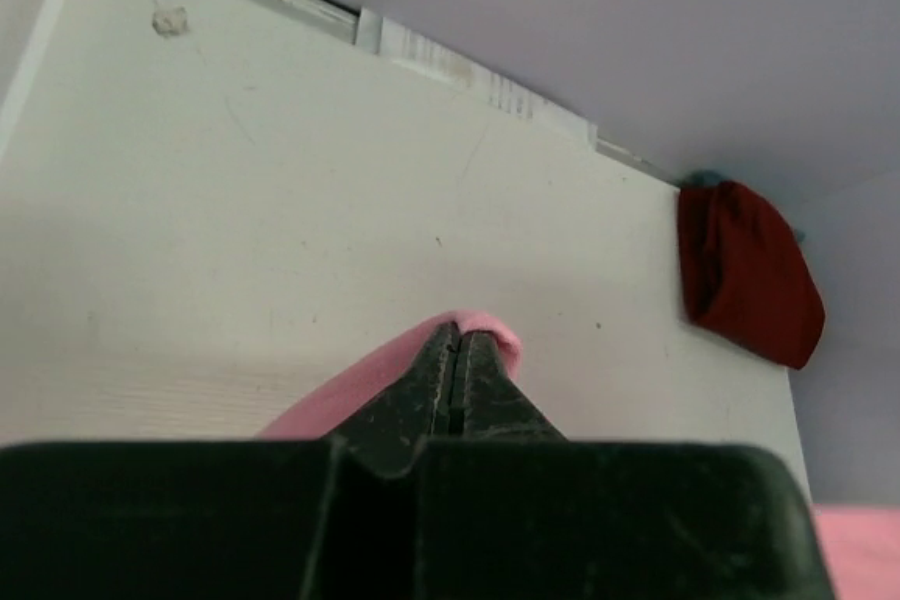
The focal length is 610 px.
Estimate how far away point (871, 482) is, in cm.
80.7
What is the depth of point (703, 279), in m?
0.74
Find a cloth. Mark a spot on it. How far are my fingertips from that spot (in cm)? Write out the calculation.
Where the fingertips would meet: pixel (464, 341), depth ≈ 14.9 cm
Cloth: pixel (749, 290), depth ≈ 73.0 cm
Ahead = object depth - fingertip depth = 73.0 - 14.9 = 58.1 cm
Right of the fingertips ≈ 32.1 cm
Down from the fingertips ≈ 0.5 cm
Straight-line distance = √(ahead² + right² + down²) = √(58.1² + 32.1² + 0.5²) = 66.4 cm
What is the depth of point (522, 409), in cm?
9.3
